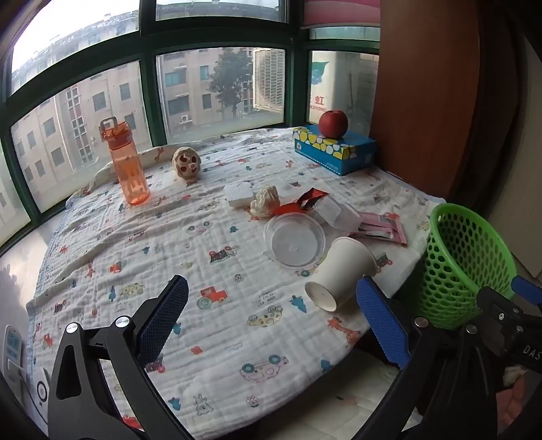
Query: Please tell me the depth of the crumpled tissue @ column 266, row 200 as seen from the camera. Don't use digits.
Result: thirty-eight centimetres
Query: Please tell me the depth of the white foam block @ column 239, row 195 as seen from the camera. Don't use digits.
Result: forty-four centimetres
Query: Please tell me the depth of the red apple @ column 334, row 124 as seen from the camera. Don't use digits.
Result: fifty-one centimetres
Query: Please tell me the depth of the red wrapper @ column 307, row 201 as seen from the camera. Don't use digits.
Result: thirty-six centimetres
Query: Please tell me the depth of the blue tissue box @ column 334, row 149 as seen from the camera. Don't use digits.
Result: fifty-one centimetres
Query: Please tell me the depth of the small round toy @ column 185, row 162 as seen from the camera. Don't use digits.
Result: fifty-one centimetres
Query: What distance is point column 298, row 103 from the camera at? Don't use digits.
Result: eighty-six centimetres
Query: Checking: how far is the tipped white paper cup @ column 339, row 271 from my camera right now? Don't use digits.
Result: twenty-four centimetres
